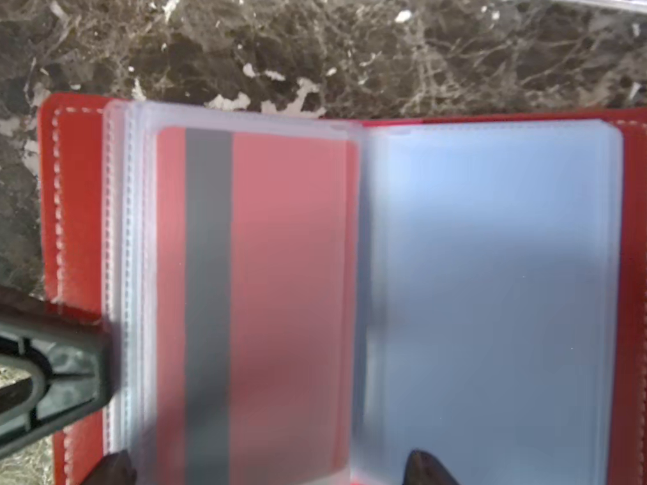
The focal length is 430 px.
Should you shift left or right to be lined up with the blue card at (490, 317)?

right

In the tool frame, where vertically is the blue card at (490, 317) compared with the gripper's line of pointing (inches)?

up: 0.6 inches

Is my end effector aligned on the red card at (272, 317) inside 1.5 inches? Yes or no?

yes

What's the remaining forward stroke to the blue card at (490, 317) (inches)?

1.2 inches

Depth of the red card at (272, 317) from the viewer (inches)?

3.9 inches

